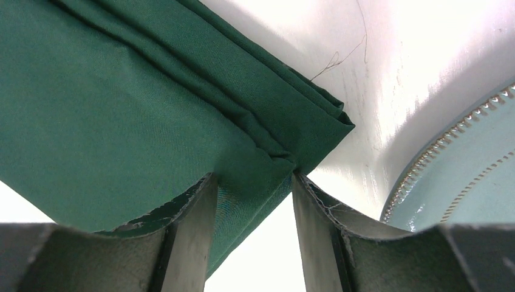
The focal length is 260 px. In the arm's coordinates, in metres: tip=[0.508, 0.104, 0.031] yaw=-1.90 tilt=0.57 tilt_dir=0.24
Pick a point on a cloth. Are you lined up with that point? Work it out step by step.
Cloth: at (149, 101)
Spot straight below the gripper: (256, 171)
Offset right in the image ≈ -0.070 m
Offset up in the image ≈ 0.036 m
Image right, in the arm's axes = (cos(yaw), sin(yaw)) = (cos(-1.90), sin(-1.90)) = (-0.323, -0.946)
Image up, in the arm's axes = (-sin(yaw), cos(yaw)) = (0.946, -0.323)
Move = offset right · image right + offset up · image up = -0.070 · (-0.323, -0.946) + 0.036 · (0.946, -0.323) = (0.057, 0.055) m
Goal = tip + move = (0.508, 0.104) + (0.057, 0.055) = (0.565, 0.159) m
Distance to move = √(0.057² + 0.055²) = 0.079 m
Lined up (within 0.02 m)? 0.079 ≥ 0.02, so no
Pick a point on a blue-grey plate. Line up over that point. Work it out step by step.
Blue-grey plate: at (455, 185)
Spot straight below the gripper: (256, 171)
Offset right in the image ≈ 0.099 m
Offset up in the image ≈ 0.011 m (measured parallel to the ground, though from here the point appears below the landing spot)
Image right, in the arm's axes = (cos(yaw), sin(yaw)) = (cos(-1.90), sin(-1.90)) = (-0.323, -0.946)
Image up, in the arm's axes = (-sin(yaw), cos(yaw)) = (0.946, -0.323)
Move = offset right · image right + offset up · image up = 0.099 · (-0.323, -0.946) + 0.011 · (0.946, -0.323) = (-0.022, -0.097) m
Goal = tip + move = (0.508, 0.104) + (-0.022, -0.097) = (0.486, 0.007) m
Distance to move = √((-0.022)² + (-0.097)²) = 0.099 m
Lined up before moving (within 0.02 m)? 0.099 ≥ 0.02, so no
